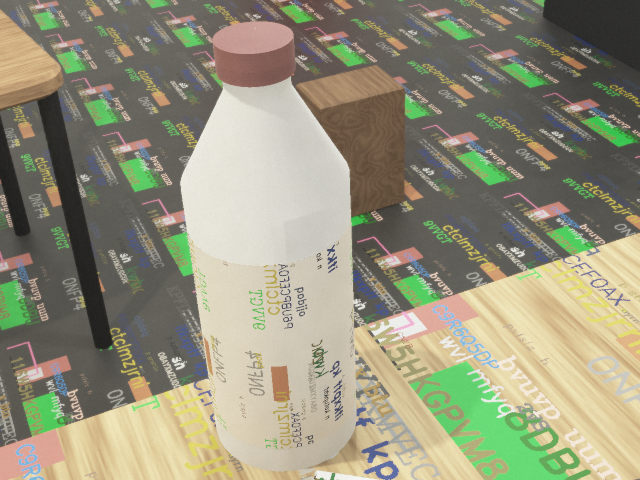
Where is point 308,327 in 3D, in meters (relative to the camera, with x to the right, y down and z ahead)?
(-0.005, 0.036, 0.393)

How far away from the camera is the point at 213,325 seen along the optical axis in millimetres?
402

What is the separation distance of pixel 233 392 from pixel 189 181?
0.328ft

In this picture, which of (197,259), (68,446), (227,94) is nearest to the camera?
(227,94)

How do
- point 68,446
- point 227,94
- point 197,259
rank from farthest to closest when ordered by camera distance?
point 68,446 → point 197,259 → point 227,94

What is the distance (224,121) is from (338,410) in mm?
148

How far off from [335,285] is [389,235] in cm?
130.7

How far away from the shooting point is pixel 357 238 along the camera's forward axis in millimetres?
1690

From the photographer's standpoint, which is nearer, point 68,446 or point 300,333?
point 300,333

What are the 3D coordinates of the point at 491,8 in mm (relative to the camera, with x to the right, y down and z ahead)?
(454, -612, 2529)

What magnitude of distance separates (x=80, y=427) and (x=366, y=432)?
0.457 feet

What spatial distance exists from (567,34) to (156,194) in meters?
1.150

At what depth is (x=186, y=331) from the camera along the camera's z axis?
1502mm

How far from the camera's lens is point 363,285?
1579 millimetres

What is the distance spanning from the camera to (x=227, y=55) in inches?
13.53

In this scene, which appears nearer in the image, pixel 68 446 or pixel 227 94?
pixel 227 94

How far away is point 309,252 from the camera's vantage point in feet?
1.223

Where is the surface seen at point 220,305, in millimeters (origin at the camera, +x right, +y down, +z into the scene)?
(-41, 27, 390)

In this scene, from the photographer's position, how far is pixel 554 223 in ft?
5.584

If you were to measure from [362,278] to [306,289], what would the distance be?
47.88 inches

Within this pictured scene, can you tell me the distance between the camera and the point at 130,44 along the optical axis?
95.89 inches

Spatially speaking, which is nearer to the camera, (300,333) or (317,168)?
(317,168)

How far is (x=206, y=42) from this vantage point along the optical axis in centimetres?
242.6
